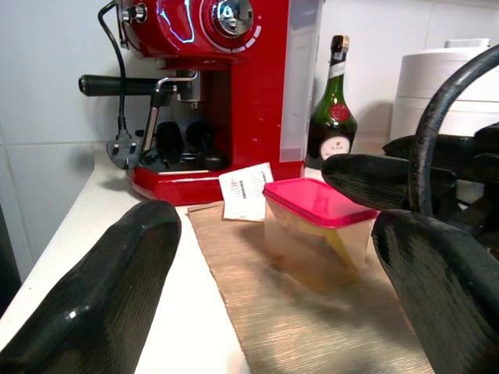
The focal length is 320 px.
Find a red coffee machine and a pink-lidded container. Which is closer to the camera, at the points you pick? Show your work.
Red coffee machine: at (242, 56), depth ≈ 38.5 cm
Pink-lidded container: at (317, 230), depth ≈ 23.9 cm
Depths: 23.9 < 38.5
Closer to the camera: pink-lidded container
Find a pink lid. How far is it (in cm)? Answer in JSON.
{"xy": [309, 198], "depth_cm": 26.3}
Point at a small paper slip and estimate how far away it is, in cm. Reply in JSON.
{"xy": [243, 185], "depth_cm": 42.4}
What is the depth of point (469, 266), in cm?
6.3
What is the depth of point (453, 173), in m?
0.133
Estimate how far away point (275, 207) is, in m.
0.275
